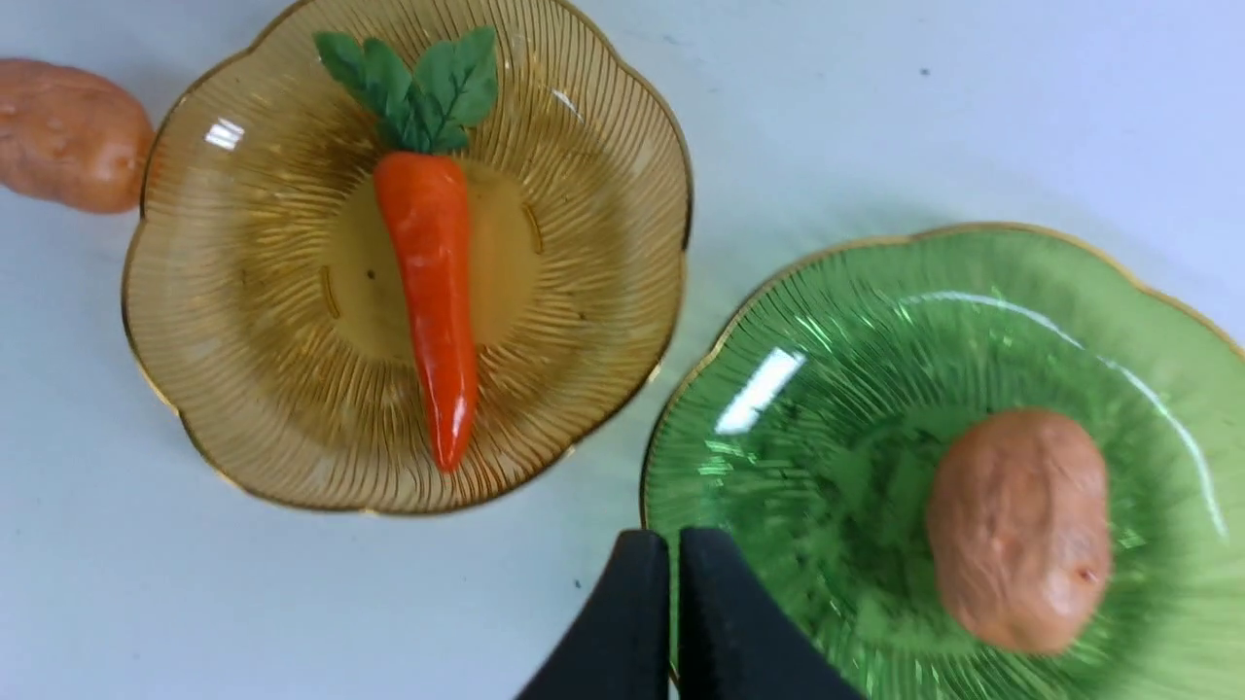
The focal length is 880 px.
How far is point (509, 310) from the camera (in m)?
0.384
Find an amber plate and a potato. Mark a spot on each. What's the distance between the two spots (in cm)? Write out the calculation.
Amber plate: pixel (261, 290), depth ≈ 38.7 cm
Potato: pixel (75, 124), depth ≈ 37.1 cm
Offset across the image ≈ 9.8 cm
Depth offset = 38.7 − 37.1 = 1.6 cm
Straight-line distance = √(offset across the image² + depth offset²) = √(9.8² + 1.6²) = 9.9 cm
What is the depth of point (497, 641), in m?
0.373
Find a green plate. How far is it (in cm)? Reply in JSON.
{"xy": [931, 329], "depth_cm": 34.2}
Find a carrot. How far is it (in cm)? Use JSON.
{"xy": [430, 103], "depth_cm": 35.5}
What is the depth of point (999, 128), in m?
0.375
